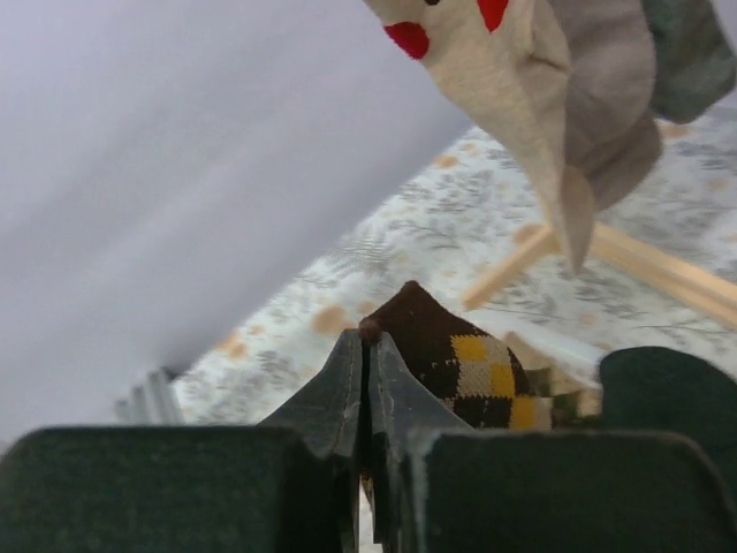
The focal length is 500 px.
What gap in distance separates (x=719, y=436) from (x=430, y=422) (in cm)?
25.7

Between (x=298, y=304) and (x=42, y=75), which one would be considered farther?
(x=298, y=304)

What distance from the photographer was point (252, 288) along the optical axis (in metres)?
0.765

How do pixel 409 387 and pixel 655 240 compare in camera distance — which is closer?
pixel 409 387

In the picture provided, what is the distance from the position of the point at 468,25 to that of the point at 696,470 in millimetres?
196

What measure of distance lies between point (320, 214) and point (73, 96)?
13.82 inches

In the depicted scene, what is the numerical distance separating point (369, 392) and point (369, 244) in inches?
23.82

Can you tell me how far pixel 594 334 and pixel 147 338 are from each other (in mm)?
590

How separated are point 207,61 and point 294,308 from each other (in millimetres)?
327

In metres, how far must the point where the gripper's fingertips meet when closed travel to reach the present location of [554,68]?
0.140

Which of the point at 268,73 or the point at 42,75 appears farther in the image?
the point at 268,73

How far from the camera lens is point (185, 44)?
58.2cm

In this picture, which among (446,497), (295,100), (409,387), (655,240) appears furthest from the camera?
(295,100)

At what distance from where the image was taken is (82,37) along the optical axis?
0.531 m

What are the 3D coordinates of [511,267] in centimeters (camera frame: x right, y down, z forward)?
(15.2, -0.9, 52.9)

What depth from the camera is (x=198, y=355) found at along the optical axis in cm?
76.1

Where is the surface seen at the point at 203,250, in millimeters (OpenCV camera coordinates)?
(-233, -36, 701)

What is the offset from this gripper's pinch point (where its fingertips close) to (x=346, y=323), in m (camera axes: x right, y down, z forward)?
(-0.028, 0.038, 0.475)

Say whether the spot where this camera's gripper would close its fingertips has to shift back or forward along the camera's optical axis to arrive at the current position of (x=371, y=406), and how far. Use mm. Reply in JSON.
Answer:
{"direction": "back", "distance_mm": 57}

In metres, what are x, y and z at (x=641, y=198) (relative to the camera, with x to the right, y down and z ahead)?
(0.293, -0.083, 0.531)

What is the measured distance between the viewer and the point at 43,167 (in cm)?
56.5

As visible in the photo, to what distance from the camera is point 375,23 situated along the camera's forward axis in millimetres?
681

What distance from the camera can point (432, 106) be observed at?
78.5cm

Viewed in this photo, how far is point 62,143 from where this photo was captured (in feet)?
1.851

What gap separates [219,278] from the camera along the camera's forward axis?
2.396 ft

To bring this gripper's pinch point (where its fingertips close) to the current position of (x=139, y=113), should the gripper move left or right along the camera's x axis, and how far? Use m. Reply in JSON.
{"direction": "left", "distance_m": 0.271}

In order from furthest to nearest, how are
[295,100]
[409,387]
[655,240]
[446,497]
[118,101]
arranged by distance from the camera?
[295,100] > [118,101] > [655,240] > [409,387] > [446,497]
